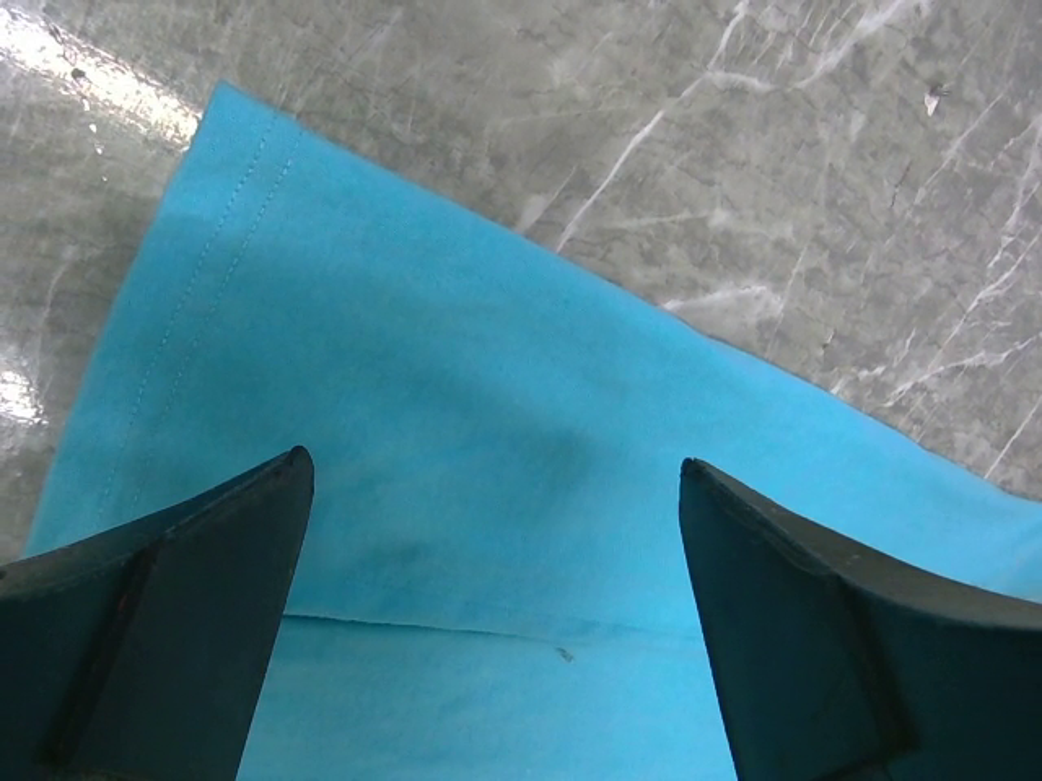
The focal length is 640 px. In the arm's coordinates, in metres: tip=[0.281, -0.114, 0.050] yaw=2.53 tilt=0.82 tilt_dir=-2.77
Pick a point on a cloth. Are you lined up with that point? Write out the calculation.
Cloth: pixel (497, 414)
Where the gripper would land if lowered straight down: (431, 431)
Offset right in the picture ≈ 0.021 m
Offset up in the picture ≈ 0.003 m
Picture right, in the arm's axes = (cos(yaw), sin(yaw)) = (cos(2.53), sin(2.53)) = (-0.819, 0.574)
Picture up, in the arm's axes = (-sin(yaw), cos(yaw)) = (-0.574, -0.819)
Move = offset right × picture right + offset up × picture up = 0.021 × (-0.819, 0.574) + 0.003 × (-0.574, -0.819) = (-0.019, 0.010) m
Target = tip + move = (0.281, -0.114) + (-0.019, 0.010) = (0.262, -0.104) m
Length of the move = √((-0.019)² + 0.010²) = 0.021 m
Lined up (within 0.02 m)? 0.021 ≥ 0.02, so no
